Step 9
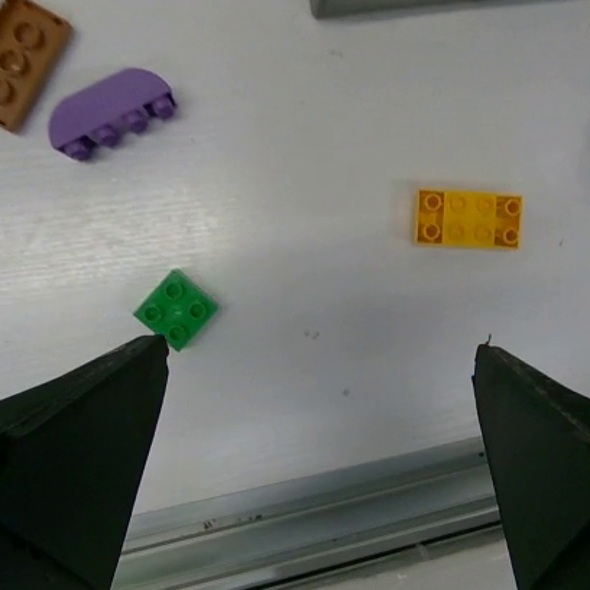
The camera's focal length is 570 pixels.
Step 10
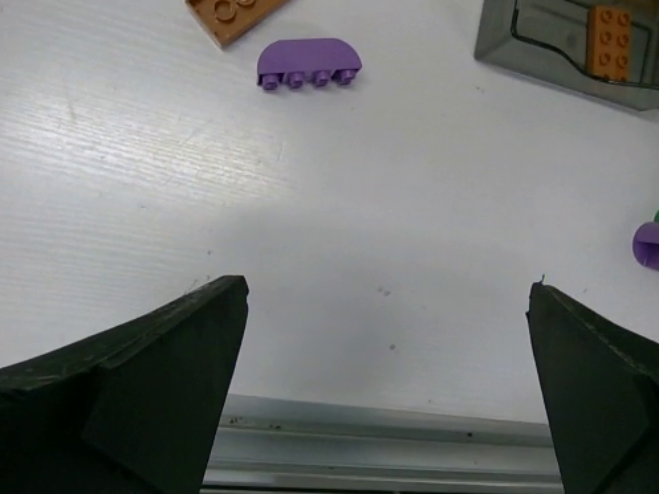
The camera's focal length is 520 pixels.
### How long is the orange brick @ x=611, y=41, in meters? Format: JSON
{"answer_m": 0.054}

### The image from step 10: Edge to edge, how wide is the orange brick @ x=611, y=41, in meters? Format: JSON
{"answer_m": 0.033}

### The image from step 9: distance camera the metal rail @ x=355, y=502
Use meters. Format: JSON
{"answer_m": 0.346}

